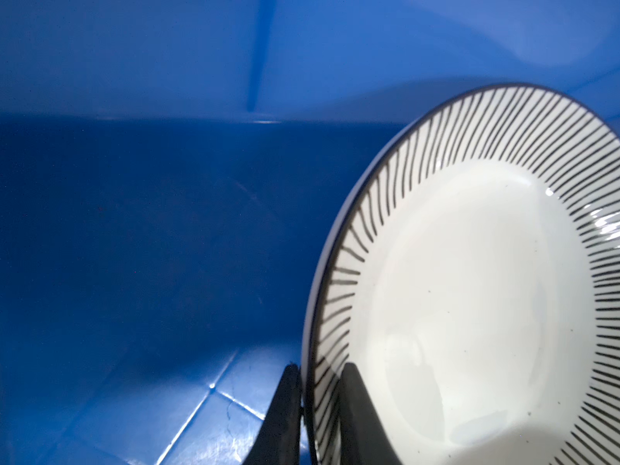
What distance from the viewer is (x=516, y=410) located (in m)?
0.139

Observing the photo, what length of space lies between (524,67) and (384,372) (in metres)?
0.129

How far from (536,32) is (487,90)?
2.0 centimetres

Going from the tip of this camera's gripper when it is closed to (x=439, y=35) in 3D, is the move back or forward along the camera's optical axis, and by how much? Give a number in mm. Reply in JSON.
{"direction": "back", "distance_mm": 20}

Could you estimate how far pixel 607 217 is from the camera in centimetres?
13.3

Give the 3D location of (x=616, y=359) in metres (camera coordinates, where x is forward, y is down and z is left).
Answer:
(0.136, 0.064, -0.167)

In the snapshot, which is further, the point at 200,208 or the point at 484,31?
the point at 200,208

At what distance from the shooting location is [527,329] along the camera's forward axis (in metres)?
0.141

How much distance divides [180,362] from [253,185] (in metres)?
0.076

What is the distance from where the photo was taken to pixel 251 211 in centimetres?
11.8

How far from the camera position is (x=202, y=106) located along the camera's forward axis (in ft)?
0.333

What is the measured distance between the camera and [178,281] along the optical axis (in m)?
0.109

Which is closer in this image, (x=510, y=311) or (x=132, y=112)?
(x=132, y=112)

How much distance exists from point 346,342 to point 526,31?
0.114m

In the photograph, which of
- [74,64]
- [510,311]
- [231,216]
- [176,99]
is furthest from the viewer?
[510,311]

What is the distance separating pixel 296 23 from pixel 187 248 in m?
0.086

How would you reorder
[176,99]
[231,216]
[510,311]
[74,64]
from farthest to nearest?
1. [510,311]
2. [231,216]
3. [176,99]
4. [74,64]

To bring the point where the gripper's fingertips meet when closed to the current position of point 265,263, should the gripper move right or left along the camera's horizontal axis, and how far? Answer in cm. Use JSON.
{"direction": "left", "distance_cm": 2.3}

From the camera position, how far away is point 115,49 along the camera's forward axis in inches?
2.70

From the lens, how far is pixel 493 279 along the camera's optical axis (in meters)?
0.133

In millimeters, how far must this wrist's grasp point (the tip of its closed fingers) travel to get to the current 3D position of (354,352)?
22

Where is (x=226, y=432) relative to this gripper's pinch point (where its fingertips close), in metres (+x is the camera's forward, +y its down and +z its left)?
(0.020, 0.030, 0.038)

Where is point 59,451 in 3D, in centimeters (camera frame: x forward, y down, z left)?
(9.7, 7.4, 9.0)

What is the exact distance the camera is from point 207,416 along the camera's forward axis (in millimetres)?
112

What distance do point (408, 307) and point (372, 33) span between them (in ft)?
0.329

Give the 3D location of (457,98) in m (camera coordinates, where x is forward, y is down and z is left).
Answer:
(0.093, -0.046, -0.054)

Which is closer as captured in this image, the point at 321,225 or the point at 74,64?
the point at 74,64
